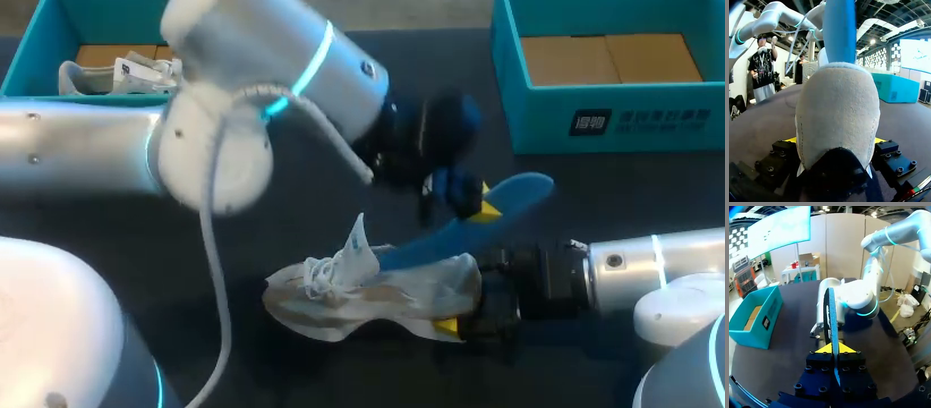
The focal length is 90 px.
Prompt: Checking: how far is the spot at pixel (850,271) from my camera right now? Measure in millimeters.
Response: About 1960 mm from the camera.

Prompt: Along the viewing direction, how far away is the spot at pixel (786,363)? Measure in millimeters.
Response: 275 mm or so.

Prompt: Which object, the spot at pixel (782,268) or the spot at pixel (776,357), has more distance to the camera?
Response: The spot at pixel (782,268) is farther.

Prompt: Measure how far the spot at pixel (850,271) and the spot at pixel (876,364) are from each other. Measure in millimeters.
Response: Best guess: 2027 mm.

